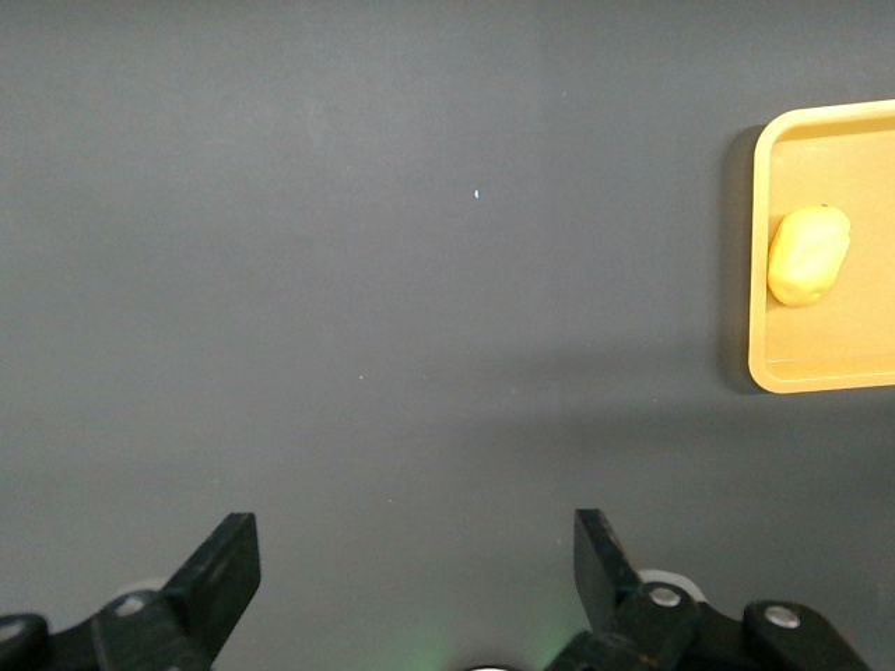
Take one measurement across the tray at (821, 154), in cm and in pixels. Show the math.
Real size ≈ 26.1 cm
Opposite edges: (821, 108), (821, 389)
Apparent size = 389 − 108 = 281 px
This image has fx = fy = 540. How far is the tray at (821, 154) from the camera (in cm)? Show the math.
Depth = focal length × real size / apparent size = 540 × 26.1 / 281 = 50.2 cm
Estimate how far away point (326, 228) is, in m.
0.535
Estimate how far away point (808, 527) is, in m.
0.599
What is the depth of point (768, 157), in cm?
48.0
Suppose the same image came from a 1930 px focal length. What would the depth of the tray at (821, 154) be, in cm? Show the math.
Depth = focal length × real size / apparent size = 1930 × 26.1 / 281 = 179.3 cm
